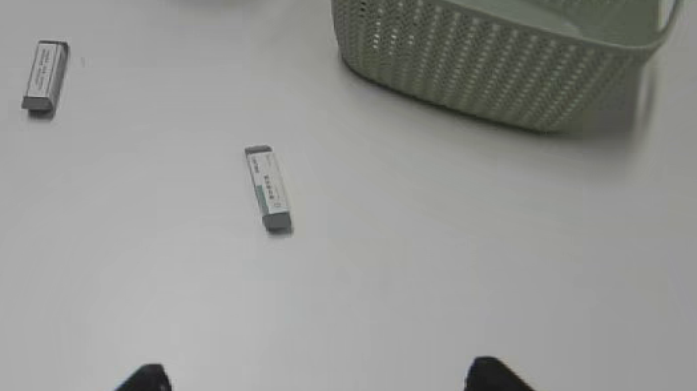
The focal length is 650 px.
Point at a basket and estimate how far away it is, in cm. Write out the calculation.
Location: (523, 55)
Opposite edges: (343, 57), (648, 57)
Size in the image = 648 - 343 = 305 px
Actual size: about 18.3 cm
Depth = focal length * actual size / size in the image = 650 * 18.3 / 305 = 39.0 cm
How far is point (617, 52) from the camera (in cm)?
36.2
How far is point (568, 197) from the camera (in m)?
0.421
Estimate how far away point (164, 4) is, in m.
0.458
